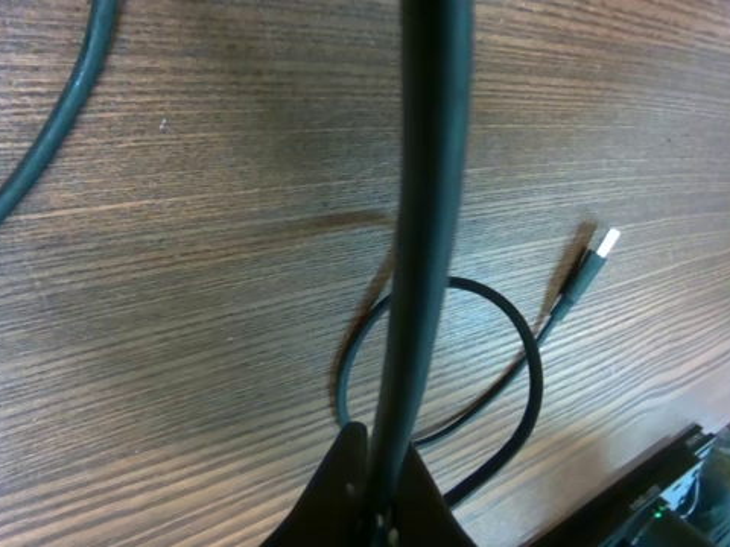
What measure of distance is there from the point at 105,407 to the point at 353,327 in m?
0.077

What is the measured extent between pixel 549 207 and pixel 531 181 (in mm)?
20

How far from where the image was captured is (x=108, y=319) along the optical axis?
123 mm

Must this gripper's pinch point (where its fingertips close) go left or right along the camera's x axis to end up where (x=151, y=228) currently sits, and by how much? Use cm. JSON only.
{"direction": "left", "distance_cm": 5.3}

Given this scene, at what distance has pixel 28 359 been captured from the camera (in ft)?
0.383

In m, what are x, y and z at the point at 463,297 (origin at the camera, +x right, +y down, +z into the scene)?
(0.039, 0.009, 0.195)

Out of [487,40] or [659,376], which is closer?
[487,40]

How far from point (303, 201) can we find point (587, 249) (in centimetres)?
15.6

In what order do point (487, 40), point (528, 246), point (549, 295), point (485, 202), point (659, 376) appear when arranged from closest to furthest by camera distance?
point (487, 40) < point (485, 202) < point (528, 246) < point (549, 295) < point (659, 376)

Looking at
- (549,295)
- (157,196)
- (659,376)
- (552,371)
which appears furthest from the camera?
(659,376)

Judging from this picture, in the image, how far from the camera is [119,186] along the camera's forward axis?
0.366 ft

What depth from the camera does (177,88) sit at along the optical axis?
0.109 metres

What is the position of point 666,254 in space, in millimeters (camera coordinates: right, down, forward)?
(178, -11, 283)

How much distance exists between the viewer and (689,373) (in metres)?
0.410

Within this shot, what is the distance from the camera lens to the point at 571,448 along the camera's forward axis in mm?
332

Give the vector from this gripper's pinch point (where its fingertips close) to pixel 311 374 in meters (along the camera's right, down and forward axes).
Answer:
(-0.020, 0.000, 0.073)

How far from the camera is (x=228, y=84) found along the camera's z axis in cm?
11.4

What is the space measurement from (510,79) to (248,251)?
101 mm

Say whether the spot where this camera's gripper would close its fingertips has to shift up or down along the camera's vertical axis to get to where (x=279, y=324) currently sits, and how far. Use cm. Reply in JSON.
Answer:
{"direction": "up", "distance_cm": 1.9}

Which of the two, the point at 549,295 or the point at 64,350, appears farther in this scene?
the point at 549,295

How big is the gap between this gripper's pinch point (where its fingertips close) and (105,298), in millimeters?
75

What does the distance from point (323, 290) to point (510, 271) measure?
0.292 feet

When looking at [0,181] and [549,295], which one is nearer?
[0,181]

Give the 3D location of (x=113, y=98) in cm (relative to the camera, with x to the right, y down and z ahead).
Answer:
(-5.2, -3.7, 10.4)

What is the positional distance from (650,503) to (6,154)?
0.497 m

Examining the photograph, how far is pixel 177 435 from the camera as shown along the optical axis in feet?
0.489

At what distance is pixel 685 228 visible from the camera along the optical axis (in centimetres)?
28.2
